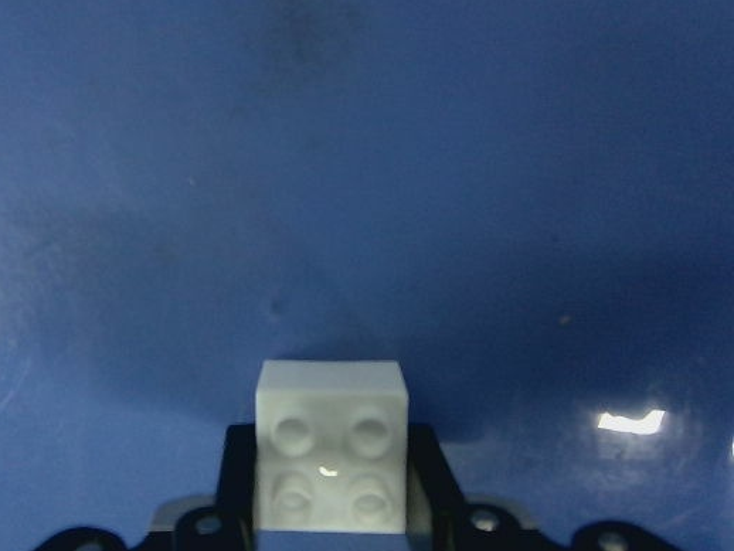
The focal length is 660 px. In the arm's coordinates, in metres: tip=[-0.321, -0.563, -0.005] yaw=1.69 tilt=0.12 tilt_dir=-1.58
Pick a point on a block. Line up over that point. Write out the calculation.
Block: pixel (329, 418)
Where the gripper would land: (335, 459)
Gap right in the image ≈ 0.000 m
Gap up in the image ≈ 0.019 m
Image right, in the arm's axes = (cos(yaw), sin(yaw)) = (cos(1.69), sin(1.69)) = (-0.119, 0.993)
Image up, in the arm's axes = (-sin(yaw), cos(yaw)) = (-0.993, -0.119)
Move = gap right × image right + gap up × image up = 0.000 × (-0.119, 0.993) + 0.019 × (-0.993, -0.119) = (-0.019, -0.002) m
Goal = tip + move = (-0.321, -0.563) + (-0.019, -0.002) = (-0.340, -0.565) m
Distance to move = √((-0.019)² + (-0.002)²) = 0.019 m
Lined up before the move (within 0.02 m)? 0.019 < 0.02, so yes
